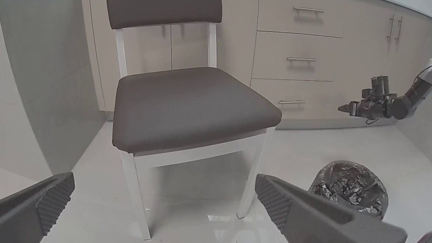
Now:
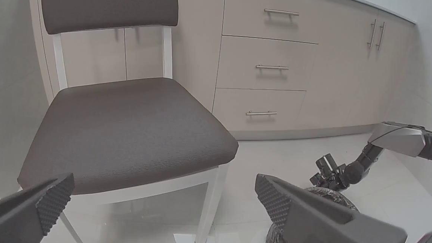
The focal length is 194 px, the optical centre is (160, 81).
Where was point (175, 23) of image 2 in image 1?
[219, 20]
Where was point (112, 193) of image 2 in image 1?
[188, 151]
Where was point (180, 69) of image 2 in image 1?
[221, 60]
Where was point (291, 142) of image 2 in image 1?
[319, 131]
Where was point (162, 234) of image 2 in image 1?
[209, 208]
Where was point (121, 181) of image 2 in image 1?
[200, 137]
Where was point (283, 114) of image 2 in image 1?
[311, 103]
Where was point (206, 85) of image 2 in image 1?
[243, 76]
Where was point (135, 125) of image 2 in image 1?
[201, 100]
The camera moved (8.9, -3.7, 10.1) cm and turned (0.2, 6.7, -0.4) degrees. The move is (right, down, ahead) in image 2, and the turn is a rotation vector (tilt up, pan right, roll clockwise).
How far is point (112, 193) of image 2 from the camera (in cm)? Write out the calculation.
Match in image 1: (188, 151)
Lens distortion: too large to triangulate
Depth by eye ≈ 28.4 cm
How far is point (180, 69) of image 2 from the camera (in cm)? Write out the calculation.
Match in image 1: (221, 60)
Lens distortion: small
Corrected for the turn = (221, 60) rotated by (-0.2, -6.7, 0.4) degrees = (197, 62)
Shift in x = 197 - 180 = 17 px
Pixels from centre = 197 - 160 = 37 px
Depth = (focal length · move right - pixels from centre · move ahead) / shift = (194 · 8.9 - 37 · 10.1) / 17 = (1726.6 - 373.7) / 17 = 1352.9 / 17 = 79.6 cm
